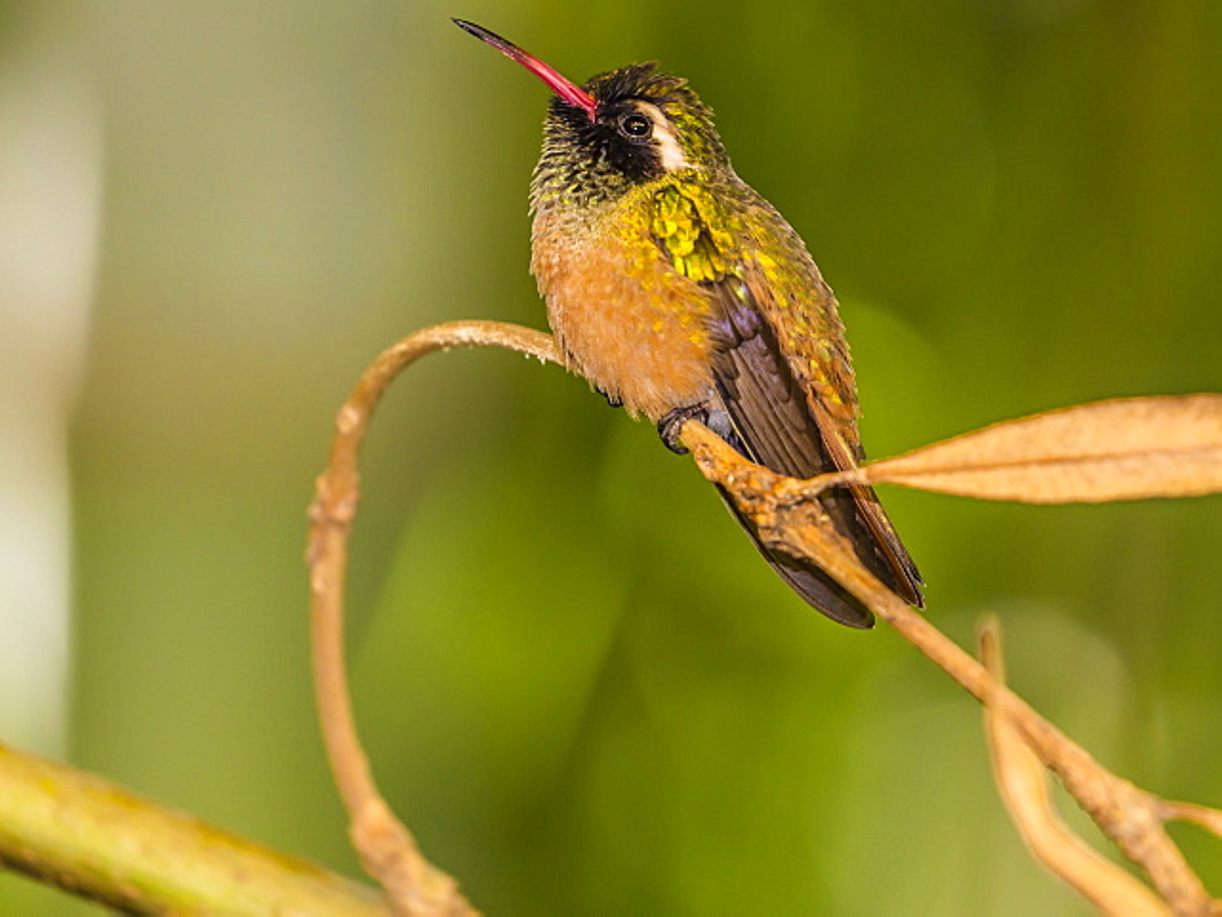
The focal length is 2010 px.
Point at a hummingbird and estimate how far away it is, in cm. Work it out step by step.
Position in the image: (700, 300)
Opposite edges: (460, 20), (912, 603)
Apparent size = sqrt((912 - 460)**2 + (603 - 20)**2) = 738 px
Real size ~ 9.8 cm
Depth = focal length * real size / apparent size = 2010 * 9.8 / 738 = 26.7 cm
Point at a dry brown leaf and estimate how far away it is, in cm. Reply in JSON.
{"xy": [1169, 447], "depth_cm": 20.5}
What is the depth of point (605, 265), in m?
0.266
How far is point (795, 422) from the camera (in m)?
0.264
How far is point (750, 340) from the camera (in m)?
0.266
